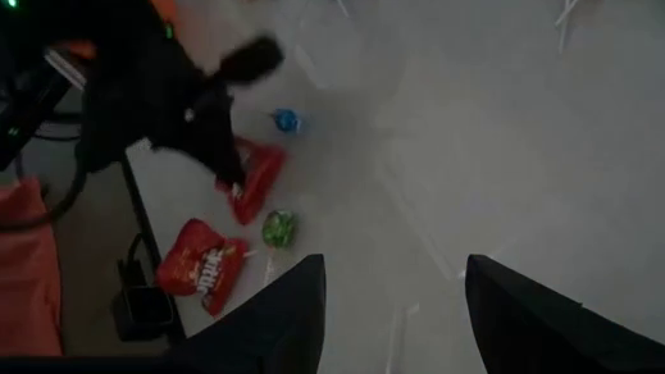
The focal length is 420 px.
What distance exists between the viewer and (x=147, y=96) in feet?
0.922

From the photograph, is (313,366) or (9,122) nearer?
(313,366)

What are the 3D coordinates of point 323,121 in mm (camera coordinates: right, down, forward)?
(-7, -59, 379)

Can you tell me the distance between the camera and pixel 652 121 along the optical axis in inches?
9.48

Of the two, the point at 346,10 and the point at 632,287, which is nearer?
the point at 632,287

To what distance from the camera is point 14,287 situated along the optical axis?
6.802 feet

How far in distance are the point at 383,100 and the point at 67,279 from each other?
214.4 cm

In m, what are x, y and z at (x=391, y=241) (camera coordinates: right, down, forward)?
(0.046, 0.042, 0.316)

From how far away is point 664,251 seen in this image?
224 mm

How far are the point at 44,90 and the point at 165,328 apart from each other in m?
0.475

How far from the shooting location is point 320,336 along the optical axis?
0.312 feet

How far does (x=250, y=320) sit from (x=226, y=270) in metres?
0.330

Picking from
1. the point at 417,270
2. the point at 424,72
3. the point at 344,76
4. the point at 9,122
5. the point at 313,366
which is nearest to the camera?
the point at 313,366

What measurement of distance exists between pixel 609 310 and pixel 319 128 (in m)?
0.261

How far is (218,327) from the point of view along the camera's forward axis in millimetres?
67

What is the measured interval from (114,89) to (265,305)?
24.9 cm

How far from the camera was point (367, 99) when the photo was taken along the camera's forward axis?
359 mm

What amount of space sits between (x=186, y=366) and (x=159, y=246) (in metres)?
0.459

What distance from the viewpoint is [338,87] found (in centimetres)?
37.8

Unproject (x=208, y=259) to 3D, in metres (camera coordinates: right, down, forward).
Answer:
(-0.111, 0.065, 0.379)

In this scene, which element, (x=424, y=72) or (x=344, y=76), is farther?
(x=344, y=76)

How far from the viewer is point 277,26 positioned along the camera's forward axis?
1.443 feet

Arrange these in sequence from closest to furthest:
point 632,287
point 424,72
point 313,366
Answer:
point 313,366 < point 632,287 < point 424,72
